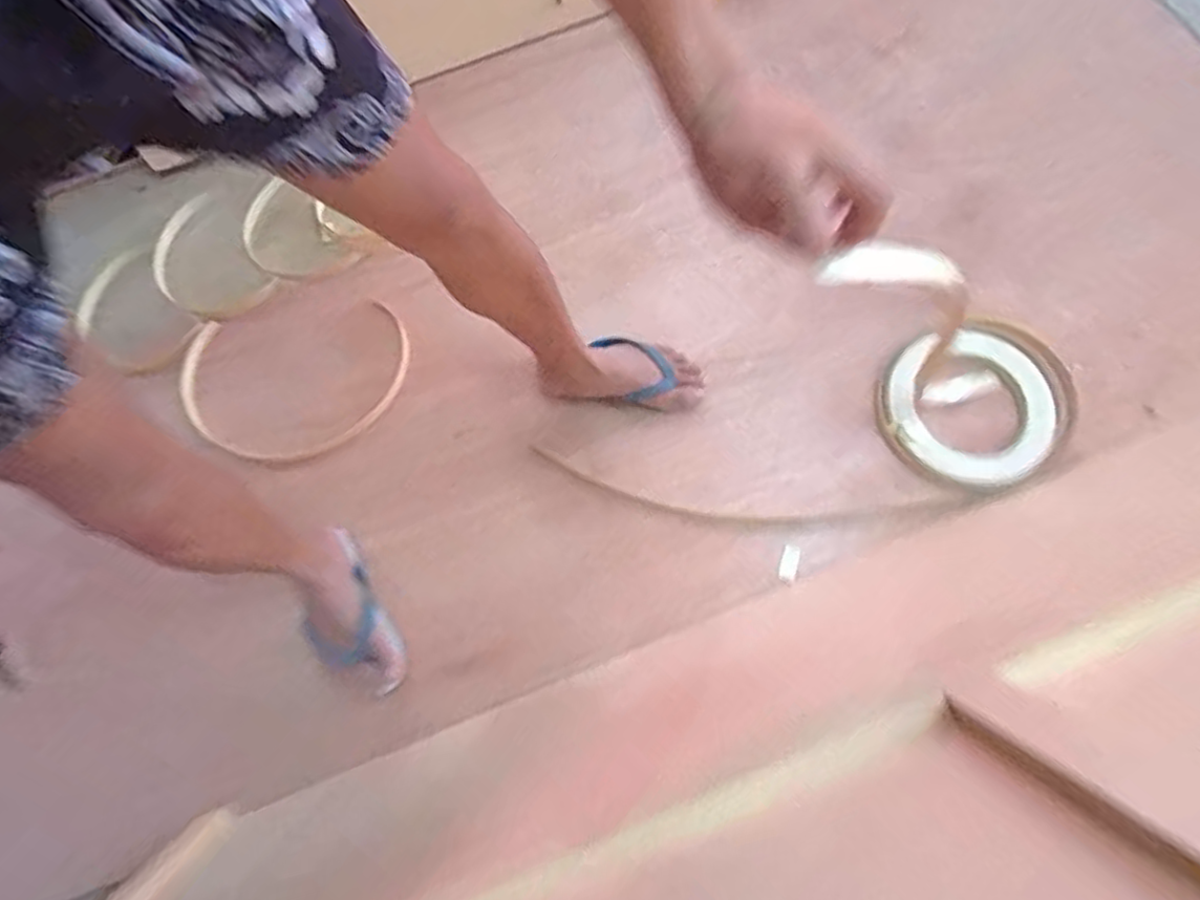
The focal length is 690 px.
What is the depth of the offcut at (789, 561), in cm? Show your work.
Edges: (794, 544), (785, 583)
Physical size ≈ 5.3 cm
Apparent size = √((794 - 785)² + (583 - 544)²) = 40 px
Depth = focal length × physical size / apparent size = 690 × 5.3 / 40 = 91.4 cm
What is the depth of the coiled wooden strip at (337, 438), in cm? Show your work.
Edges: (178, 396), (410, 364)
Physical size ≈ 37.1 cm
Apparent size = √((410 - 178)² + (396 - 364)²) = 234 px
Depth = focal length × physical size / apparent size = 690 × 37.1 / 234 = 109.4 cm
